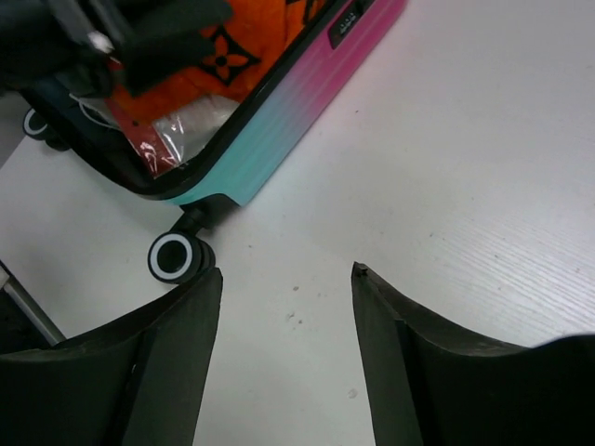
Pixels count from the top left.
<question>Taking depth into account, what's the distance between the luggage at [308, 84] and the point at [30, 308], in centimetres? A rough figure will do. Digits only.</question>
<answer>44</answer>
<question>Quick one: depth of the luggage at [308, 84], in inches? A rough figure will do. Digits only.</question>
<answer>13</answer>
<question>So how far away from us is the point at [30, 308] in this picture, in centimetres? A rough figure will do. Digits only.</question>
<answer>46</answer>
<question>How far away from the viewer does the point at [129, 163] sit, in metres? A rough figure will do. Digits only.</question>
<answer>0.34</answer>
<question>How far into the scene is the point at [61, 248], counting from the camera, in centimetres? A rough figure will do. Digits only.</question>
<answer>48</answer>
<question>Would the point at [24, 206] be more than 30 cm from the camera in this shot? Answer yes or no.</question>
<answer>yes</answer>
